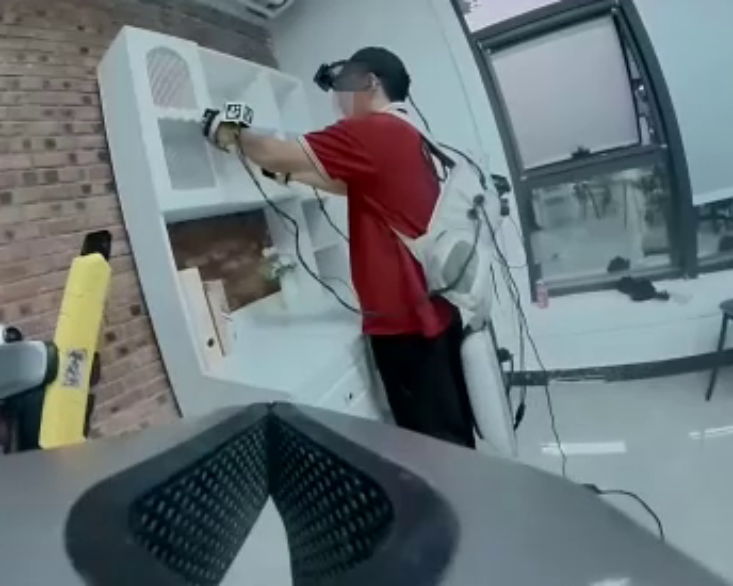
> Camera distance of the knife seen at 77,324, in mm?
137 millimetres
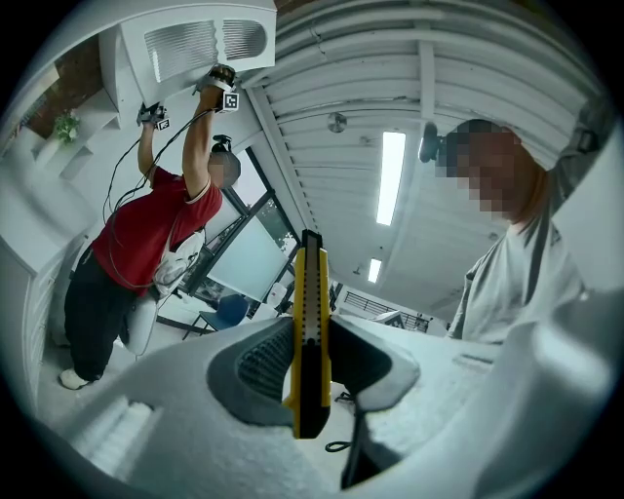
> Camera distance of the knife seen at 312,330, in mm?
101 millimetres
